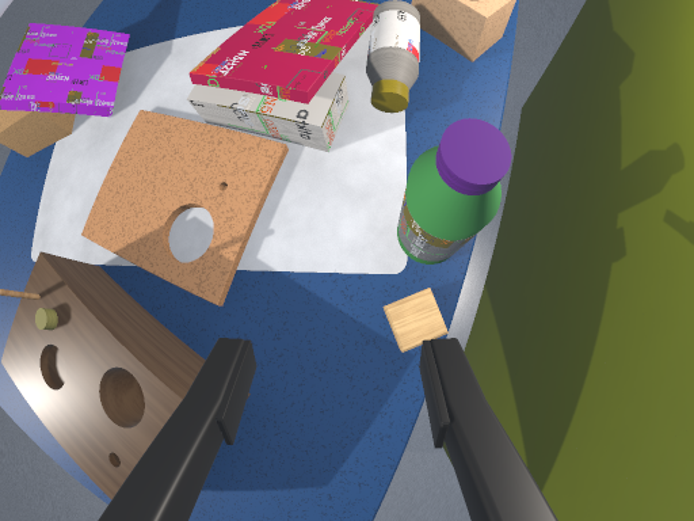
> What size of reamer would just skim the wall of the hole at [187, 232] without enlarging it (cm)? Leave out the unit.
5.0
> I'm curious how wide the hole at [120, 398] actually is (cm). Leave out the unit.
4.1
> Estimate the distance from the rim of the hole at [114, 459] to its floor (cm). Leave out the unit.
0.6
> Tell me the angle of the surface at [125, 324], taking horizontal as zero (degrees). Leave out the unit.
90
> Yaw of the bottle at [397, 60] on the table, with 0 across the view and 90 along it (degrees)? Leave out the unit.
83
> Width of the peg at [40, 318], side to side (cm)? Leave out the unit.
1.6
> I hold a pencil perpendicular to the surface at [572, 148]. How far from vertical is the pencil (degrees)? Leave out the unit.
90
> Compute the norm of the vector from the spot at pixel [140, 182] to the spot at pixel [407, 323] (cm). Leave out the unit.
26.1
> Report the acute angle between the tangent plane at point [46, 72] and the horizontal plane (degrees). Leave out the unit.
44
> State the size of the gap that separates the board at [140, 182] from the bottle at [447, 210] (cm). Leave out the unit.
10.6
